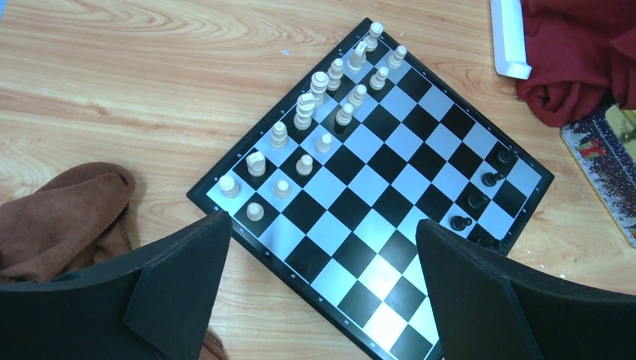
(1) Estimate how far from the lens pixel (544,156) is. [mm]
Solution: 387
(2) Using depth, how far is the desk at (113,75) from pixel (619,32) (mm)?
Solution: 514
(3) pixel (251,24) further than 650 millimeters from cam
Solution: No.
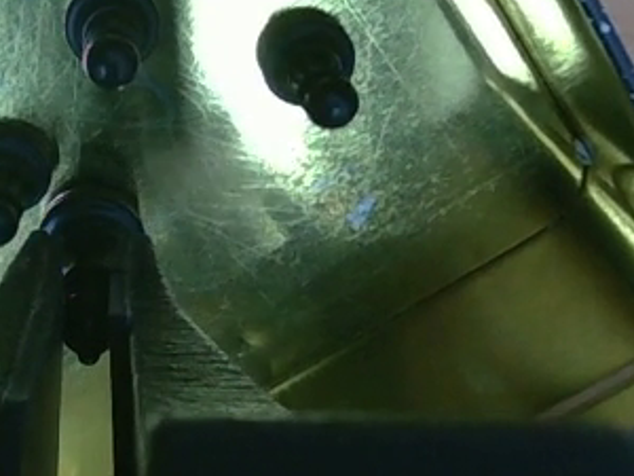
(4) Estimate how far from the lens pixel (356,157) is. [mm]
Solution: 171
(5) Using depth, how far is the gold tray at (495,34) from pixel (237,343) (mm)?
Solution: 78
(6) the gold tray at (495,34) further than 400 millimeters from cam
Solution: No.
